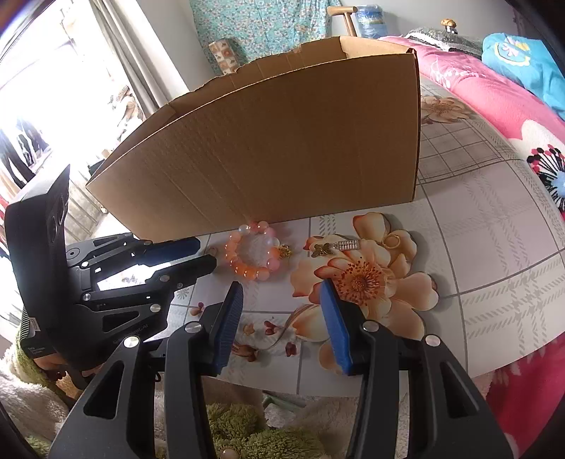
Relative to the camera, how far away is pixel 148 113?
1.407 metres

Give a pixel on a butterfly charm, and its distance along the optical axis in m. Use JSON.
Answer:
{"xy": [323, 250], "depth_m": 0.152}

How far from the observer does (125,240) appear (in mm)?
159

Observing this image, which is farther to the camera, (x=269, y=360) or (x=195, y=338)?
(x=269, y=360)

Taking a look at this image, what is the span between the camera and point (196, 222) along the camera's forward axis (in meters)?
0.193

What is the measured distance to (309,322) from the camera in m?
0.126

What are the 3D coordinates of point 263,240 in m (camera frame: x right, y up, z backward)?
(-0.013, -0.006, -0.179)

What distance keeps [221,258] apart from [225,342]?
115mm

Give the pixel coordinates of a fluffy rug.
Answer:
(230, 424)

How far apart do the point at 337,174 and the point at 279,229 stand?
0.069 meters

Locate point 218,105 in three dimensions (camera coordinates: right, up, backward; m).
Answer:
(-0.033, 0.068, -0.098)

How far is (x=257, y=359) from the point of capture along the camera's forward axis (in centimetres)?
12.1

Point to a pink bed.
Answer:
[494,106]

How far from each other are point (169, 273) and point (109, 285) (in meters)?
0.182

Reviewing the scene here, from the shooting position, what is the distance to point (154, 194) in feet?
0.531

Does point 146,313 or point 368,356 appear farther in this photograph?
point 146,313

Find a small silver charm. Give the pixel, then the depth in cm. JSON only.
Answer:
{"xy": [348, 245], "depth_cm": 14.7}

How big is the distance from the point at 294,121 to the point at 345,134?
3.0 cm

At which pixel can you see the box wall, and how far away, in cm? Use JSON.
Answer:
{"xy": [283, 141], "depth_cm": 11.8}

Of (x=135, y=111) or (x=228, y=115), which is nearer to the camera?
(x=228, y=115)

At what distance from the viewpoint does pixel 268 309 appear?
5.54 inches

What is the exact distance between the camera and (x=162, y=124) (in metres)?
0.277
